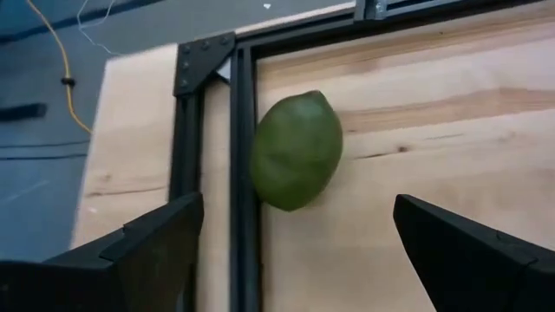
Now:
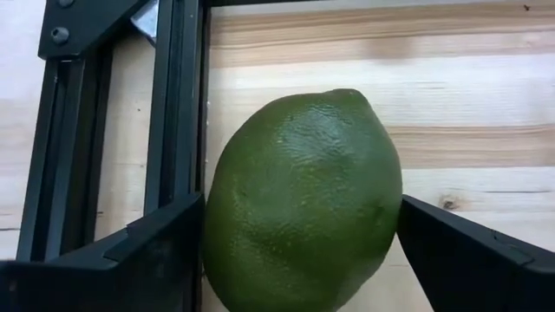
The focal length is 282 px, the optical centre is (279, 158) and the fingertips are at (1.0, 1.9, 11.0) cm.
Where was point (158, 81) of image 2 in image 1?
[232, 102]
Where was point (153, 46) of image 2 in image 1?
[228, 83]
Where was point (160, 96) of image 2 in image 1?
[234, 110]
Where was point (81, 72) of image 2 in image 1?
[193, 101]
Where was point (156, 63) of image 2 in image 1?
[231, 92]
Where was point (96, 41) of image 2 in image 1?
[199, 84]
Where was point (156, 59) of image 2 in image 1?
[230, 90]
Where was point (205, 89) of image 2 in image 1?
[257, 103]
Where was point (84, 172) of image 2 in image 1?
[195, 153]
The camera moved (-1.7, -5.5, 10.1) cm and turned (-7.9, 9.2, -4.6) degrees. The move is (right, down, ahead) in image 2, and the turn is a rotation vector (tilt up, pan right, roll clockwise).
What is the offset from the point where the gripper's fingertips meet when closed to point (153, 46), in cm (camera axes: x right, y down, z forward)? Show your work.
Match in image 1: (228, 83)
Lens distortion: small
With the camera's turn undone = (228, 83) rotated by (7.9, -9.2, 4.6) degrees = (184, 29)
Shift in x = 184 - 153 = 31 px
Pixels from centre = 184 - 279 = -95 px
Depth = (focal length * move right - pixels from centre * move ahead) / shift = (282 * (-1.7) - (-95) * 10.1) / 31 = (-479.4 - (-959.5)) / 31 = 480.1 / 31 = 15.5 cm
Right of the camera = (x - centre x) * depth / focal length = (153 - 279) * 15.5 / 282 = -6.9 cm
Down from the camera = (y - centre y) * depth / focal length = (46 - 158) * 15.5 / 282 = -6.2 cm
Offset = (right, down, depth) - fingertips = (-6.9, -6.2, 15.5) - (1.0, 1.9, 11.0) = (-7.9, -8.1, 4.5) cm
Between the fingers? no
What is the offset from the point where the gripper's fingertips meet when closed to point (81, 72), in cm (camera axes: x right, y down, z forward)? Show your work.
Match in image 1: (193, 101)
Lens distortion: small
With the camera's turn undone = (193, 101) rotated by (7.9, -9.2, 4.6) degrees = (143, 44)
Shift in x = 143 - 81 = 62 px
Pixels from centre = 143 - 279 = -136 px
Depth = (focal length * move right - pixels from centre * move ahead) / shift = (282 * (-1.7) - (-136) * 10.1) / 62 = (-479.4 - (-1373.6)) / 62 = 894.2 / 62 = 14.4 cm
Right of the camera = (x - centre x) * depth / focal length = (81 - 279) * 14.4 / 282 = -10.1 cm
Down from the camera = (y - centre y) * depth / focal length = (72 - 158) * 14.4 / 282 = -4.4 cm
Offset = (right, down, depth) - fingertips = (-10.1, -4.4, 14.4) - (1.0, 1.9, 11.0) = (-11.1, -6.3, 3.4) cm
Between the fingers? no
